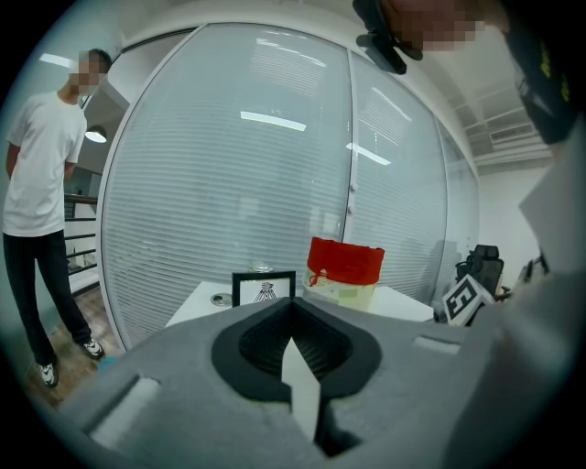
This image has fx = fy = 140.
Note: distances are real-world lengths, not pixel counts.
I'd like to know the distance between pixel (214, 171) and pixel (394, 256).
92.0 centimeters.
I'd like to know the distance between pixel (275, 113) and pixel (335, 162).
32.4 centimeters.
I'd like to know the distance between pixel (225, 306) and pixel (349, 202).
56.7 centimeters.
